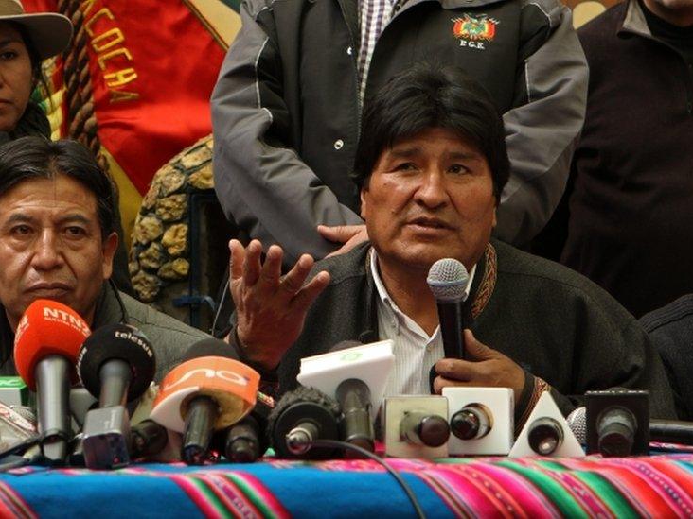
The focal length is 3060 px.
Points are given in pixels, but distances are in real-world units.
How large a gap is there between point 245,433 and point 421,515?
1.76 ft

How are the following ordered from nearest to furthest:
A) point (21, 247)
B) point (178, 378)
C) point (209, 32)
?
point (178, 378) < point (21, 247) < point (209, 32)

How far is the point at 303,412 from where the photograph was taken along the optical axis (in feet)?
13.8

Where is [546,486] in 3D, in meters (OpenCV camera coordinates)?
(0.26, 0.29, 3.90)

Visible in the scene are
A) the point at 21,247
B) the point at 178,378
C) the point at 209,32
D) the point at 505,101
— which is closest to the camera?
the point at 178,378

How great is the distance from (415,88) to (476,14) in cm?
139

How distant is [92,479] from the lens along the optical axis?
3.71 m

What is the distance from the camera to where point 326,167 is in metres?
7.88

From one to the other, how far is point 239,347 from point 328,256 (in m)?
1.40

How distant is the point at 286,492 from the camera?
3769 millimetres

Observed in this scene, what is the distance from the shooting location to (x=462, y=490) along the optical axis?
3.85 m

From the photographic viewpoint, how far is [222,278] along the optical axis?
383 inches

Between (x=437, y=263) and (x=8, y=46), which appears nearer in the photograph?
(x=437, y=263)

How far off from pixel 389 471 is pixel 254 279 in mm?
1794

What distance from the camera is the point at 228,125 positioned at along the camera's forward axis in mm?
7868

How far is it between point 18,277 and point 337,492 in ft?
9.36

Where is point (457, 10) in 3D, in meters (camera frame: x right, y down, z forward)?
(0.29, -0.65, 8.04)

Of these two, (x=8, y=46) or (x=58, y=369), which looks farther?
(x=8, y=46)

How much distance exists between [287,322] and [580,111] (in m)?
2.40

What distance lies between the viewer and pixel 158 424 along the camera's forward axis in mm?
4340

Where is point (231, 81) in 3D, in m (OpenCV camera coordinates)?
(-0.30, -0.47, 8.01)

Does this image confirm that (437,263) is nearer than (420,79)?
Yes

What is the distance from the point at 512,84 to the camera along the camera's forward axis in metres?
7.96
